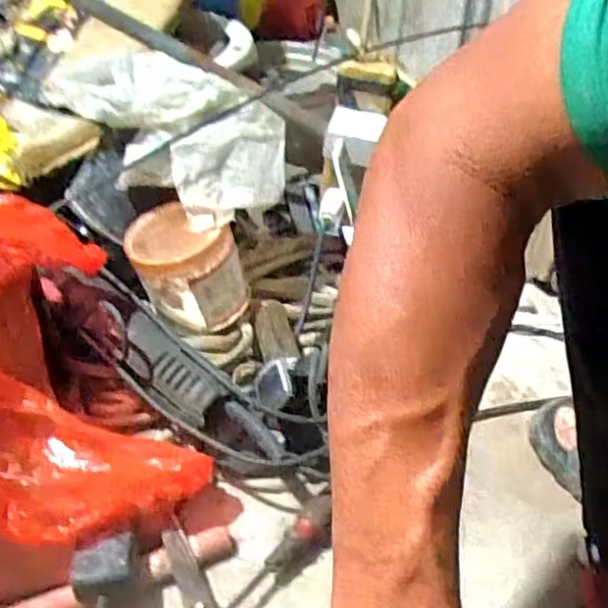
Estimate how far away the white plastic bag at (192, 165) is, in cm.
62.3
